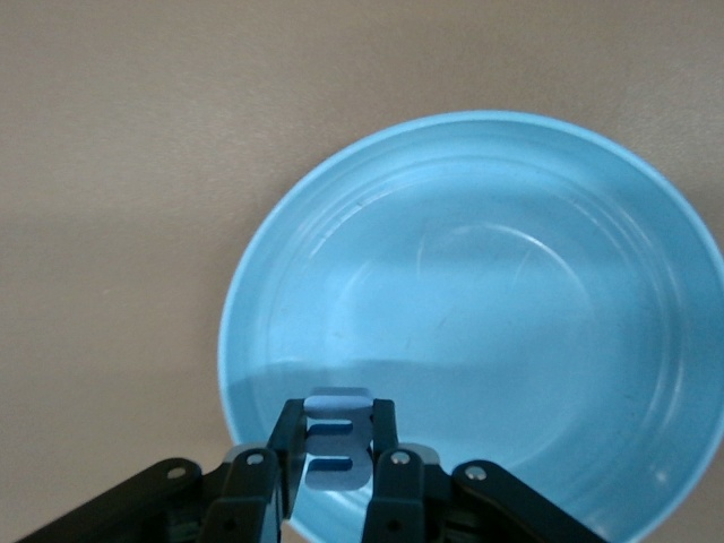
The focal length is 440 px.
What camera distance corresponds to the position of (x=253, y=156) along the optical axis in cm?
18.4

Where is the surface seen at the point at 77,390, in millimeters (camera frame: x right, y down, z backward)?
(-138, 55, -208)

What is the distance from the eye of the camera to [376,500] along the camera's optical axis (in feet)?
0.308

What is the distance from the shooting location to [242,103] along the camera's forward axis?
180 mm

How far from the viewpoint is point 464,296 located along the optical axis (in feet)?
0.611

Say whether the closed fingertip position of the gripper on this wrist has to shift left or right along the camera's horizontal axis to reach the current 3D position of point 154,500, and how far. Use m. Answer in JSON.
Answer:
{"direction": "left", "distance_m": 0.038}

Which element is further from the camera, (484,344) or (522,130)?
(484,344)

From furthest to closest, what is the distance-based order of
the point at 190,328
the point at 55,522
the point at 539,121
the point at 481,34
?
the point at 190,328 > the point at 481,34 > the point at 539,121 > the point at 55,522

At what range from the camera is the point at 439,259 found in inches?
7.24

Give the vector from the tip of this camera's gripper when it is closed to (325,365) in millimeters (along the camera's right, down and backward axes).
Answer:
(-7, -23, -29)

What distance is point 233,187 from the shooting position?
7.34 inches

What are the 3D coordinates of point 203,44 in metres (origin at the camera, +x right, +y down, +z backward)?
(-0.066, -0.094, -0.176)

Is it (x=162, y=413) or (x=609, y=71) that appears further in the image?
(x=162, y=413)

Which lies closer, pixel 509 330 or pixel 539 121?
pixel 539 121

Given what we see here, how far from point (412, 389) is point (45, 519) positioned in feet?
0.658

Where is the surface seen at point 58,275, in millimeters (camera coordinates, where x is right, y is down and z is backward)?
(-139, 0, -197)

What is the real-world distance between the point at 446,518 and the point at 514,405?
9.9cm

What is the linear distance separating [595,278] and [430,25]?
122 mm

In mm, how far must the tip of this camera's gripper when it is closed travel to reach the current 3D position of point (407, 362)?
47

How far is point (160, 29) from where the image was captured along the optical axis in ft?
0.576

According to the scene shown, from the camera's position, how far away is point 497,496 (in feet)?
0.331

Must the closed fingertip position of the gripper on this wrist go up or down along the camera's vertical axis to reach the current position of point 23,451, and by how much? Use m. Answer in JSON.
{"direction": "down", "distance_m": 0.025}

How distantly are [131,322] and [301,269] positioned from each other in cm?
8.6

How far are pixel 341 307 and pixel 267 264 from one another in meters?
0.037

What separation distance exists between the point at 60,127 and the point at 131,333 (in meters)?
0.094

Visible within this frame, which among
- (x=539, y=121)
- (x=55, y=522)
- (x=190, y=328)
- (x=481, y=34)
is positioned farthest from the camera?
(x=190, y=328)

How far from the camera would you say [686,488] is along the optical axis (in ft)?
0.565
